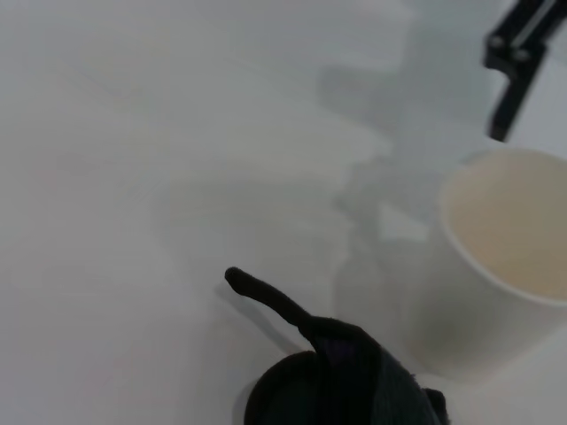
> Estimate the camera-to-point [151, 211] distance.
26.8 cm.
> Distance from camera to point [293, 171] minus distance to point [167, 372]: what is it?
The gap is 8.1 cm.
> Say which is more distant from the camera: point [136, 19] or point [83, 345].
Point [136, 19] is further.
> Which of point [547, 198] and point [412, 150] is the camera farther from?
Point [412, 150] is further away.
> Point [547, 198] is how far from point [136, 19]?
roughly 28.9 cm
